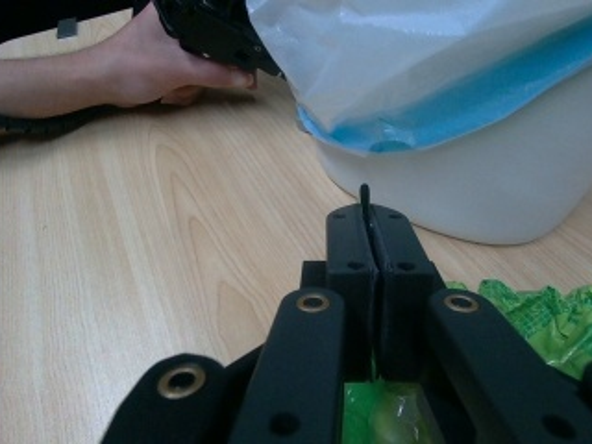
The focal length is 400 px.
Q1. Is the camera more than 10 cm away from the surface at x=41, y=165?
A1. Yes.

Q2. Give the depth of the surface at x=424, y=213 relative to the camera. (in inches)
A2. The depth is 10 in.

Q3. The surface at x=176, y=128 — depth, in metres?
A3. 0.35 m or so.

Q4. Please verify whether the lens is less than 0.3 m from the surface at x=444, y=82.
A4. Yes.

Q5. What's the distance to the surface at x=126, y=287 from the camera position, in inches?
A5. About 10 in.

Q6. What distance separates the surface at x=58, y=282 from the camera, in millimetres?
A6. About 261 mm.

